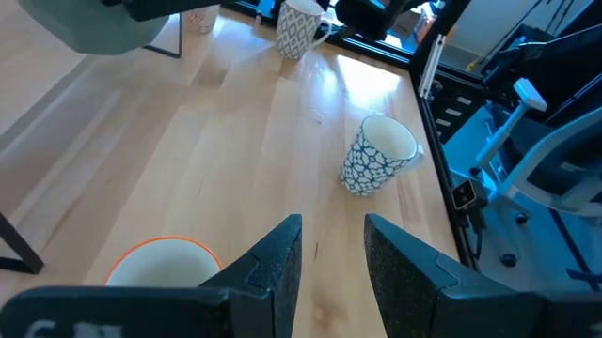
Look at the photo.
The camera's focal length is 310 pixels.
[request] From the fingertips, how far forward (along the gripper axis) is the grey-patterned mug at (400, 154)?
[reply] ~12.6 inches
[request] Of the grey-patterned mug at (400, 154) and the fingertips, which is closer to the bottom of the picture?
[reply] the fingertips
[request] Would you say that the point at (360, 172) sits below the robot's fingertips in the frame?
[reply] no
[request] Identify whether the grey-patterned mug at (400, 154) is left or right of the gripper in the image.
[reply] right
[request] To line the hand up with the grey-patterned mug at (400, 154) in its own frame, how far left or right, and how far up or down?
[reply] right: 5.0 inches, then down: 2.7 inches
